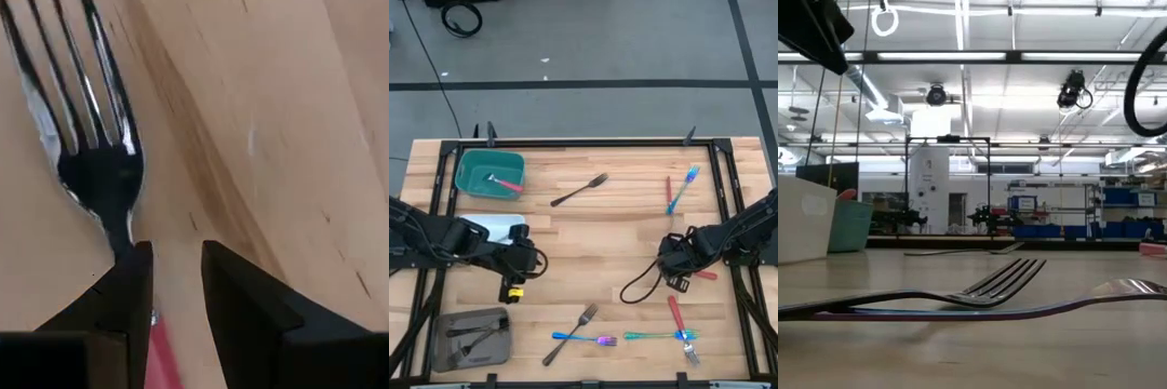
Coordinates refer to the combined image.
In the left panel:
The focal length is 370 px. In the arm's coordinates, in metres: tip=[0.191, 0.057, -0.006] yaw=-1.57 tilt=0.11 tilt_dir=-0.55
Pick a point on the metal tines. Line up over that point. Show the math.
Metal tines: at (92, 107)
Going straight down, the gripper lands at: (177, 244)
Gap right in the picture ≈ -0.026 m
Gap up in the picture ≈ 0.043 m
Picture right, in the arm's axes = (cos(yaw), sin(yaw)) = (cos(-1.57), sin(-1.57)) = (0.001, -1.000)
Picture up, in the arm's axes = (-sin(yaw), cos(yaw)) = (1.000, 0.001)
Move = gap right * picture right + gap up * picture up = -0.026 * (0.001, -1.000) + 0.043 * (1.000, 0.001) = (0.043, 0.026) m
New position = tip + move = (0.191, 0.057) + (0.043, 0.026) = (0.234, 0.083) m
Distance to move = sqrt(0.043^2 + 0.026^2) = 0.050 m
Lined up to begin with (within 0.02 m)? 0.050 >= 0.02, so no
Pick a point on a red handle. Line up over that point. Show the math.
Red handle: at (162, 350)
Going straight down, the gripper lands at: (177, 244)
Gap right in the picture ≈ -0.004 m
Gap up in the picture ≈ -0.039 m
Picture right, in the arm's axes = (cos(yaw), sin(yaw)) = (cos(-1.57), sin(-1.57)) = (0.001, -1.000)
Picture up, in the arm's axes = (-sin(yaw), cos(yaw)) = (1.000, 0.001)
Move = gap right * picture right + gap up * picture up = -0.004 * (0.001, -1.000) + (-0.039) * (1.000, 0.001) = (-0.039, 0.004) m
New position = tip + move = (0.191, 0.057) + (-0.039, 0.004) = (0.152, 0.061) m
Distance to move = sqrt((-0.039)^2 + 0.004^2) = 0.039 m
Lined up to begin with (within 0.02 m)? 0.039 >= 0.02, so no
